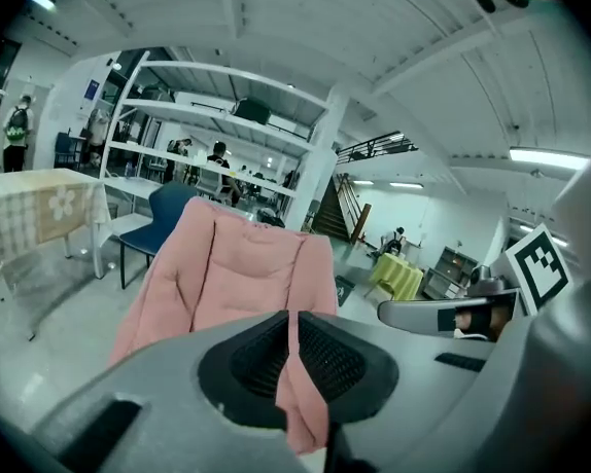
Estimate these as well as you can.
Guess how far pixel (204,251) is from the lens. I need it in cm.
~50.8 centimeters
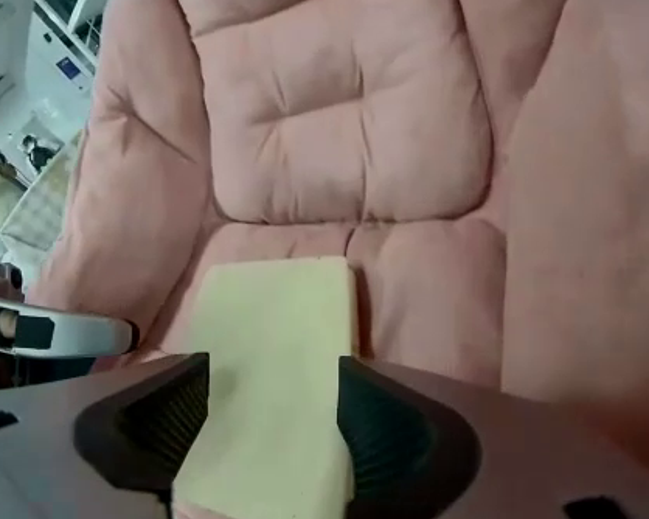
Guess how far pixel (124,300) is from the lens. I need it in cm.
~20.8 centimeters
